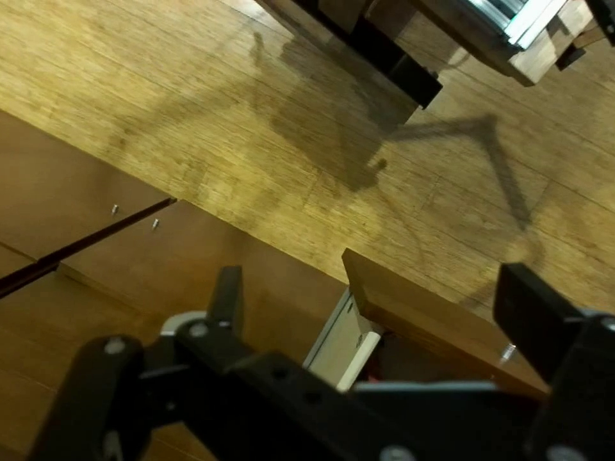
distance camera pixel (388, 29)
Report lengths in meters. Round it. 1.31 meters.
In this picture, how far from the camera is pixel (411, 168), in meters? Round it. 1.42 meters.
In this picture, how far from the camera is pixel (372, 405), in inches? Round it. 4 inches.
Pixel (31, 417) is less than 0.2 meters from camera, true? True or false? False.
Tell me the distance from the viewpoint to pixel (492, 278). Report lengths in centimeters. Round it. 151 centimeters.
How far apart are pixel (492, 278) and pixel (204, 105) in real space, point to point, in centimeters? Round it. 103 centimeters.
